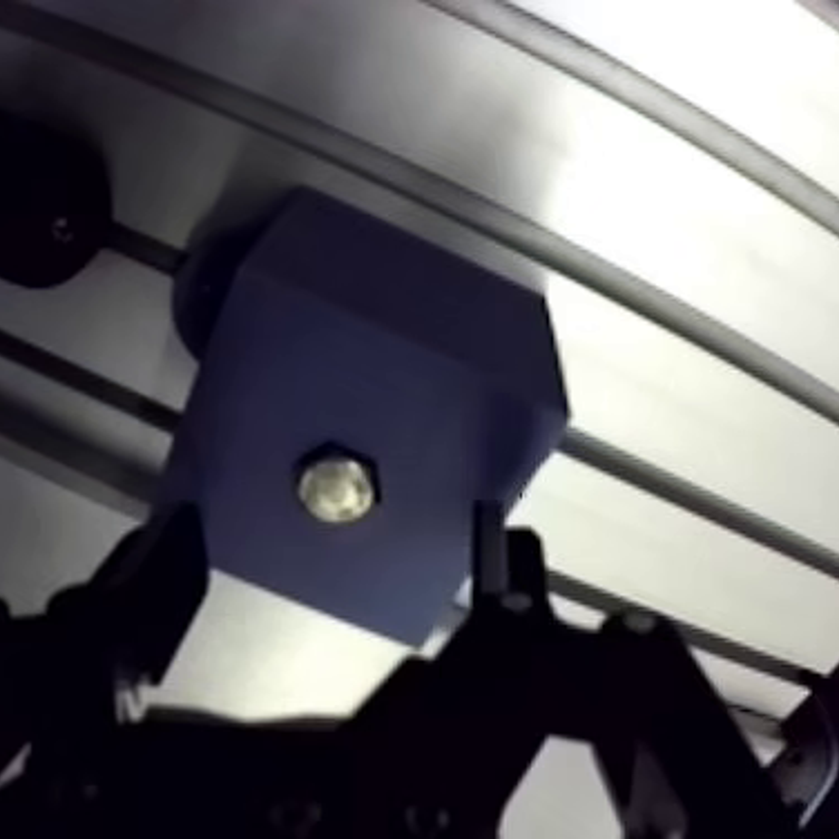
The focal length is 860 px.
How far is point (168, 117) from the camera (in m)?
0.21
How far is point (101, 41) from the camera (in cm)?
20.4
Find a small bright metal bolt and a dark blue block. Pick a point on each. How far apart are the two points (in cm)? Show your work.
Small bright metal bolt: pixel (335, 485), depth ≈ 18.2 cm
Dark blue block: pixel (382, 353), depth ≈ 17.1 cm
Offset in the image plane ≈ 2.9 cm
Depth offset = 18.2 - 17.1 = 1.1 cm
Straight-line distance = sqrt(offset in the image plane^2 + depth offset^2) = sqrt(2.9^2 + 1.1^2) = 3.1 cm
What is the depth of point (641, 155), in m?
0.22
